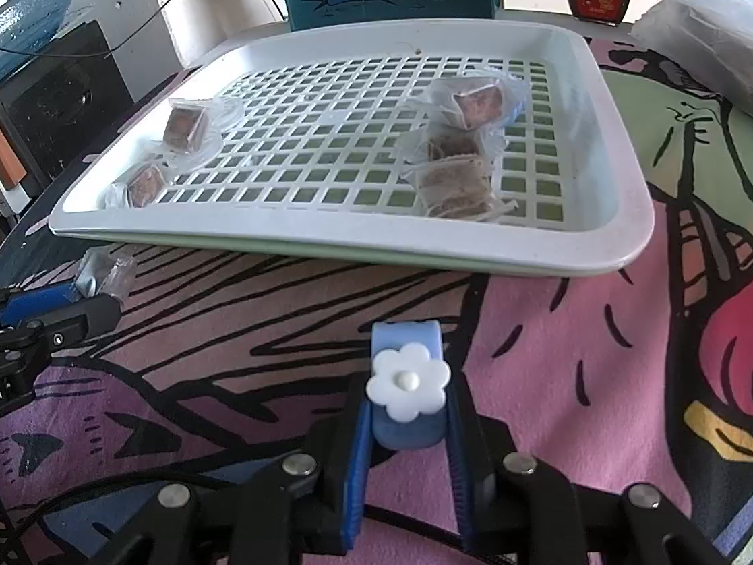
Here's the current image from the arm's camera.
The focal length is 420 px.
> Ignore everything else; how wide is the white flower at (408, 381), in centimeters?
2.2
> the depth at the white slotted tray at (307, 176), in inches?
7.7
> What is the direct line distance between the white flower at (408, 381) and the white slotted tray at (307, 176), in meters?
0.129
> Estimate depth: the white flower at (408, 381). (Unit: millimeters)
105
